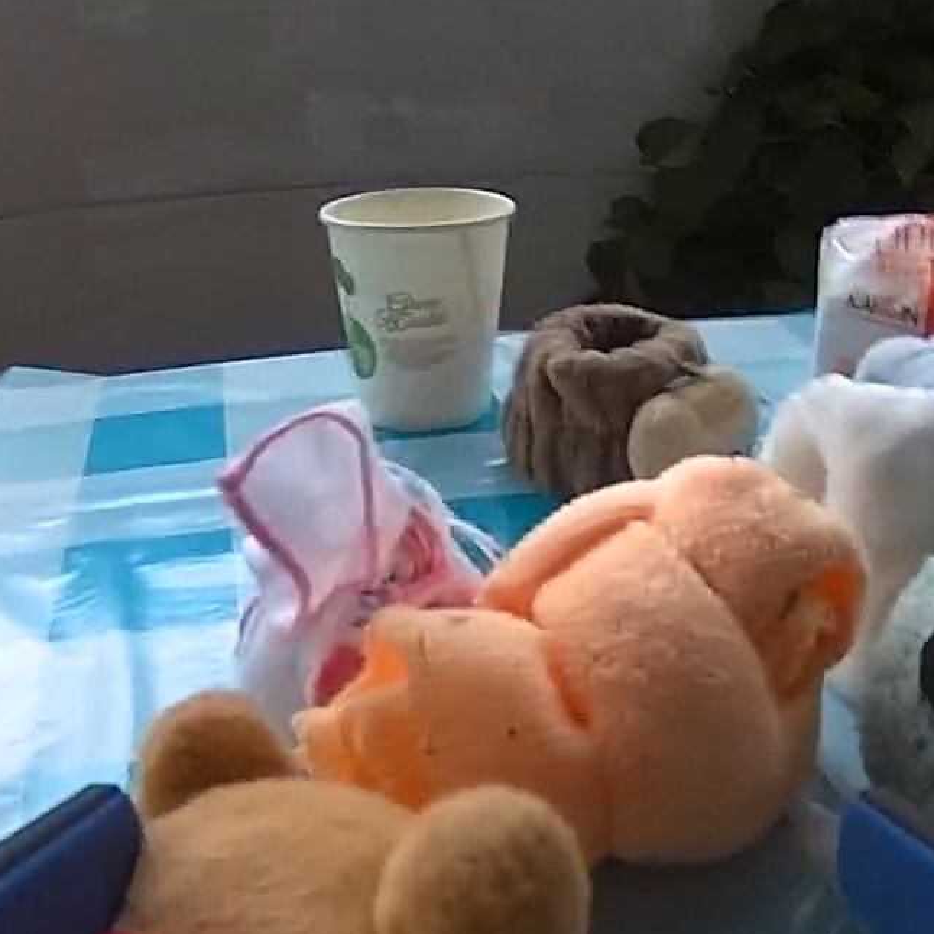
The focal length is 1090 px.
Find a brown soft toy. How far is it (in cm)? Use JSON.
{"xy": [616, 389], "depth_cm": 33.0}
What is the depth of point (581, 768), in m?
0.178
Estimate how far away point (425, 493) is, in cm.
23.6
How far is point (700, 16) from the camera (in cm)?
92.2
